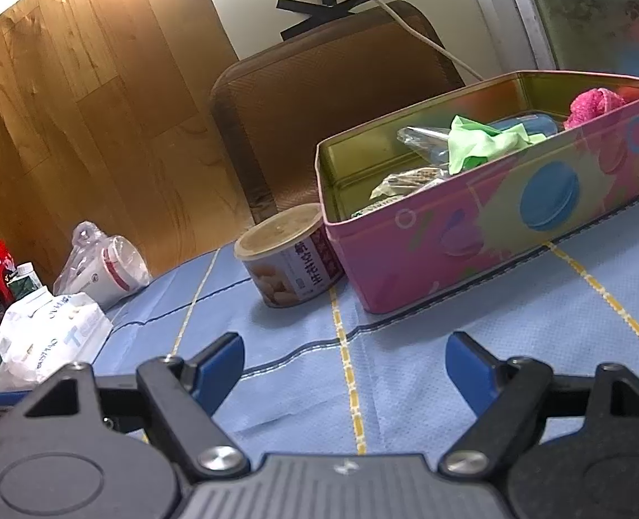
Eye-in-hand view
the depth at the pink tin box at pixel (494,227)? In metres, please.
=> That's 0.245 metres.
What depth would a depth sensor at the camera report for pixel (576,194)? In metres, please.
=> Roughly 0.237 metres from the viewpoint.
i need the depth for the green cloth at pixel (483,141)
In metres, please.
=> It's 0.281 metres away.
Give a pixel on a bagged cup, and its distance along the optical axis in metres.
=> (103,267), 0.533 metres
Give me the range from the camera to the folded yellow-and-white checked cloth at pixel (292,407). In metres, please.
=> No folded yellow-and-white checked cloth in view, so I can't say.
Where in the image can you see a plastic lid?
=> (280,230)
